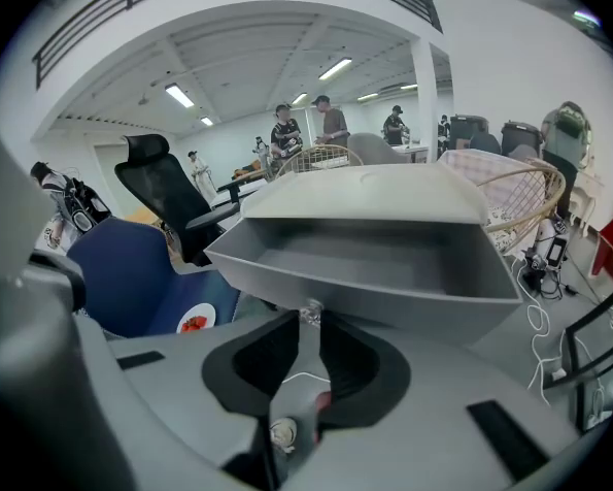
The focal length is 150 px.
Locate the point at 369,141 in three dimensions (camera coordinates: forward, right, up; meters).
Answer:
(0.785, 0.377, 0.624)

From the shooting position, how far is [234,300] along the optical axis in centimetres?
47.2

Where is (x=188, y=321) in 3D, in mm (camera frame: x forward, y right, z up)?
(386, -357, -232)

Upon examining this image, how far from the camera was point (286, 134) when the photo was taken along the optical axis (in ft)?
6.773

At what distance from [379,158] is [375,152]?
0.159 ft

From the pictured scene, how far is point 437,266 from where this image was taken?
5.10 inches

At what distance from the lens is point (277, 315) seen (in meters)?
0.096

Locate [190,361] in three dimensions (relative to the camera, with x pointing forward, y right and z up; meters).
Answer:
(0.052, -0.052, -0.052)

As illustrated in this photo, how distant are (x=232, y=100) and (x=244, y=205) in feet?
18.191

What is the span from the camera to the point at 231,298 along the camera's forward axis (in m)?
0.478

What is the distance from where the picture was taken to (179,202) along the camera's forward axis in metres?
0.731

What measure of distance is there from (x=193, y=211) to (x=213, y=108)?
5.034m

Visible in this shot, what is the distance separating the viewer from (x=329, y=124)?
6.109ft

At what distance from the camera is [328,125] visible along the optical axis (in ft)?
6.163

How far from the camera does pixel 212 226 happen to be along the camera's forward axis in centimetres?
59.8
